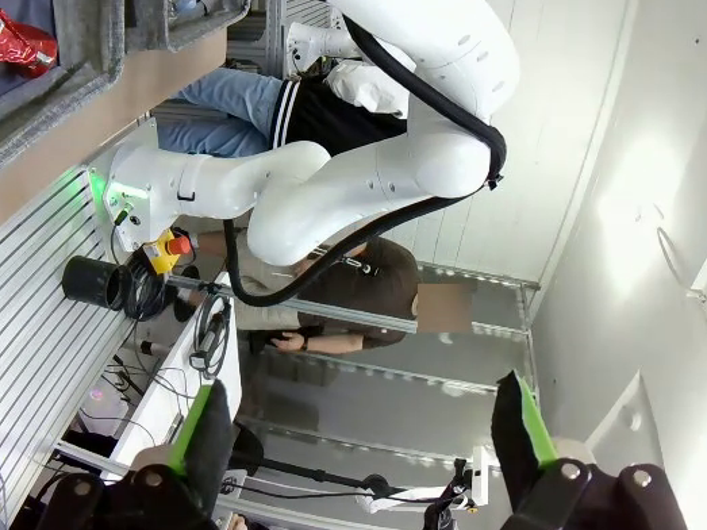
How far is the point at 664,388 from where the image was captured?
1.929 meters

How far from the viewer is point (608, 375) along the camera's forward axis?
8.277 feet

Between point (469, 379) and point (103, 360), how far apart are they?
9.498ft

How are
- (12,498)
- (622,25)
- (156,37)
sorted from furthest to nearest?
1. (622,25)
2. (12,498)
3. (156,37)

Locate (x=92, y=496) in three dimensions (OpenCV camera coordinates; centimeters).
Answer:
(-5.5, 5.0, 8.6)

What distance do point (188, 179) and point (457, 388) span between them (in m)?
2.919

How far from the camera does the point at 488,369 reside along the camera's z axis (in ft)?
11.318

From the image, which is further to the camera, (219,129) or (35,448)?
(219,129)

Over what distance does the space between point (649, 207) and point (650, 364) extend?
35.27 inches

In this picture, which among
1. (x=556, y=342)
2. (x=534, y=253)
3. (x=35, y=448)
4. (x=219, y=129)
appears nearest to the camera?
(x=35, y=448)

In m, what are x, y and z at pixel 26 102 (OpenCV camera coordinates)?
(-0.329, -0.166, 0.399)

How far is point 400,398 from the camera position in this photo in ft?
10.742

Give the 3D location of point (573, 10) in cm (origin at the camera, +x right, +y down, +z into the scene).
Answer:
(152.7, -173.5, 281.3)

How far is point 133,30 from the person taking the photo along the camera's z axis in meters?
0.527

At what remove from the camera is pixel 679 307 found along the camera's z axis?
1974mm

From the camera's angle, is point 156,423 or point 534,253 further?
point 534,253

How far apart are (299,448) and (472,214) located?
219.3cm

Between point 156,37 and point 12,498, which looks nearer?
point 156,37

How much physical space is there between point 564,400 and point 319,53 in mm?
2629

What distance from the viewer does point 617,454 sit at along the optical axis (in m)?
2.150

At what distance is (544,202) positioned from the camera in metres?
3.614

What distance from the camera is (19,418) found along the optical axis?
643mm

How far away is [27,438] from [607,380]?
2774mm
